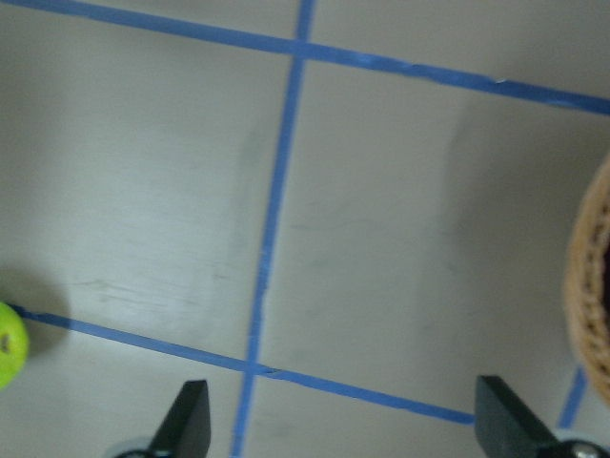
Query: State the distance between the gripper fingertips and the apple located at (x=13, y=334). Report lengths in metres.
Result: 0.294 m
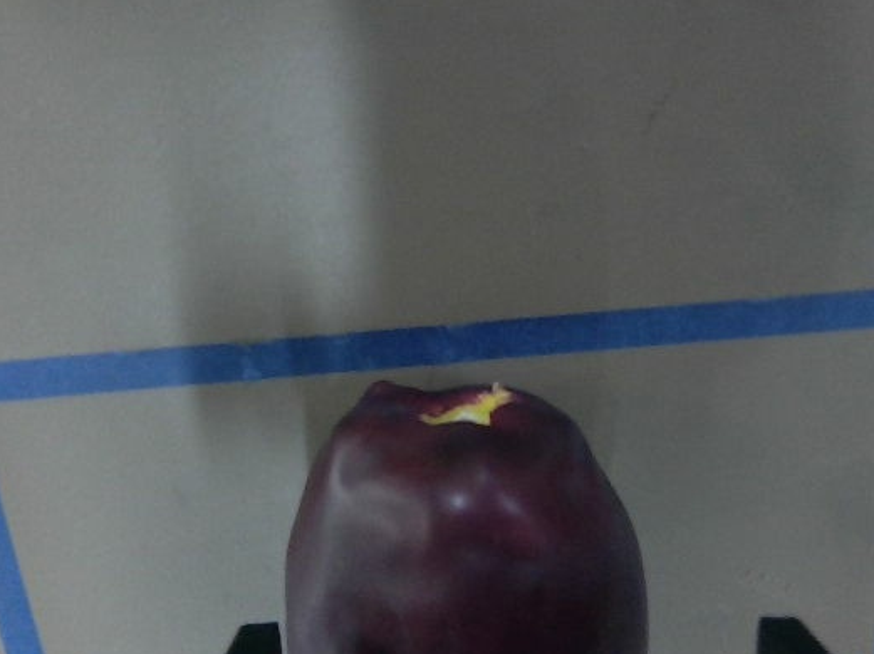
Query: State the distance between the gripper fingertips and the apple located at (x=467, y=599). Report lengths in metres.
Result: 0.018 m
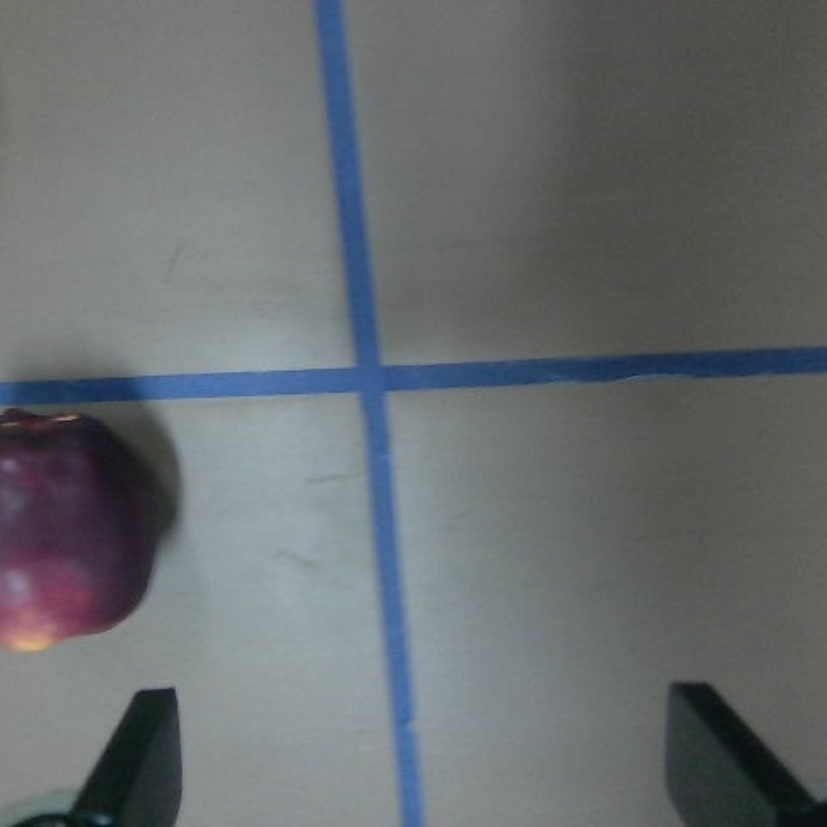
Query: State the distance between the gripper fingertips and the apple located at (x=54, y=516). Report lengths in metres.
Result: 0.175 m
